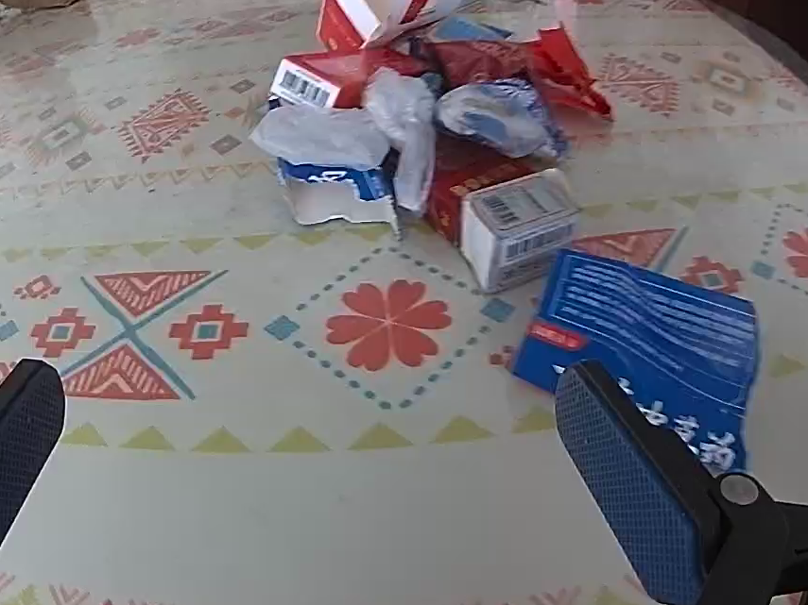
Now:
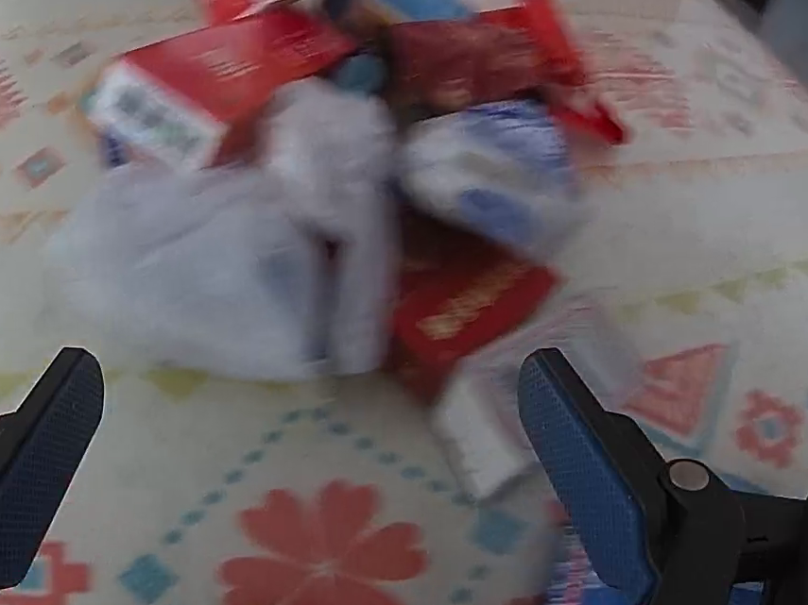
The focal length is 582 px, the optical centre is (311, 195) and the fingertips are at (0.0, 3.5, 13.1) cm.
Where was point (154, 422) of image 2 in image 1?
[295, 254]
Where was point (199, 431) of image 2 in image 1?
[322, 258]
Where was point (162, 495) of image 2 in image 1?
[296, 287]
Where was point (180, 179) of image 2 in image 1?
[319, 111]
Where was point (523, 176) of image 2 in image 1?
[503, 109]
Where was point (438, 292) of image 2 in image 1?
[460, 177]
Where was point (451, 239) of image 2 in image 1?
[470, 153]
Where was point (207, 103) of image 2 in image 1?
[332, 79]
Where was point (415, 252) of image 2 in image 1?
[450, 160]
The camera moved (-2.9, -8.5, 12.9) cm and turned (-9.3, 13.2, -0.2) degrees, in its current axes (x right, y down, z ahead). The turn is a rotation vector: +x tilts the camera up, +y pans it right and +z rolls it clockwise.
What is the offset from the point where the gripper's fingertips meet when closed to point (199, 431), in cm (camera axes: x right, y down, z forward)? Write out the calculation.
Match in image 1: (322, 258)
Lens distortion: large, but it has little effect on this depth
Without the rotation = (322, 258) rotated by (9.3, -13.2, 0.2) degrees = (186, 163)
Shift in y = 163 - 431 = -268 px
Pixels from centre = 163 - 195 = -32 px
Depth = (focal length * move down - pixels from centre * move ahead) / shift = (582 * (-8.5) - (-32) * 12.9) / (-268) = (-4947 - (-412.8)) / (-268) = -4534.2 / (-268) = 16.9 cm
Right of the camera ≈ -3.5 cm
Down from the camera ≈ 7.4 cm
From the fingertips = (right, down, depth) - fingertips = (-3.5, 7.4, 16.9) - (0.0, 3.5, 13.1) = (-3.5, 3.9, 3.8) cm
If I closed now, would that point be between the fingertips? no
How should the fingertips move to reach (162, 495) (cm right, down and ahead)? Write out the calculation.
Match in image 1: (296, 287)
Lens distortion: too large to triangulate
Depth by eye ≈ 14.5 cm
Right of the camera ≈ -4.2 cm
Down from the camera ≈ 8.5 cm
From the fingertips = (right, down, depth) - fingertips = (-4.2, 8.5, 14.5) - (0.0, 3.5, 13.1) = (-4.2, 5.0, 1.4) cm
If I closed now, would that point be between the fingertips? no
